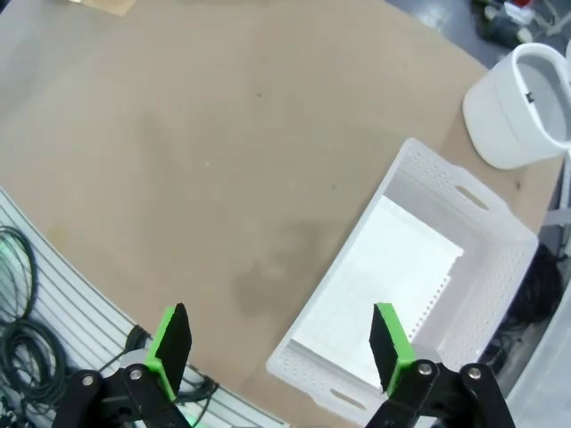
Q: Between the paper seen at 384,276 and point 525,357, what's the distance? Round it.
A: 137 centimetres
Q: Depth to point 354,288, please. Round it.
A: 39 centimetres
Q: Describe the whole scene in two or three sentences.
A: A brown, paper-like work surface fills most of the view, with a white plastic basket holding a flat white sheet or pad on the right and a white rounded container near the upper right corner. Two black gripper fingers with bright green edges reach in from the bottom. Coiled dark cables lie on a pale ribbed surface at the lower left, and more clutter is visible beyond the table on the right.
Q: How far is point 218,86 away from point 244,306? Round it.
A: 29 centimetres
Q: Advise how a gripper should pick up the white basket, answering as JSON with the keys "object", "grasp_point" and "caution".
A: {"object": "white plastic basket", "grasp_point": "pinch the rim or the wall by one of the handle slots at its short ends", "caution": "keep it level so the flat white item inside does not slide, and avoid bumping the white container beside it"}
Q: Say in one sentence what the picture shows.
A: The picture shows a two-fingered black and green gripper above a brown work surface with a white basket and a white rounded container on it.
Q: How far is the paper seen at 384,276 from me, looking through this camera? Round it.
A: 39 centimetres
